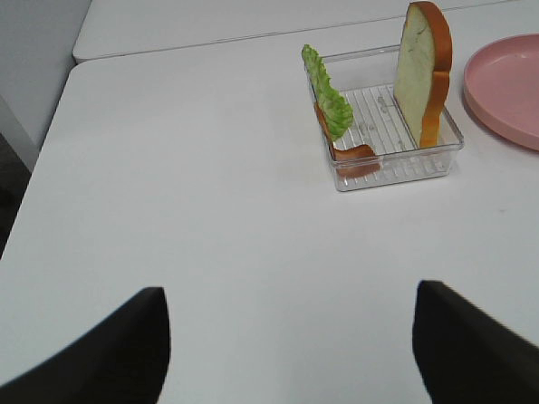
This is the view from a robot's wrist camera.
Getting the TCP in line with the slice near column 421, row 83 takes 0.144 m to the right and 0.017 m up.
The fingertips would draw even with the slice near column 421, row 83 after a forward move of 0.376 m.
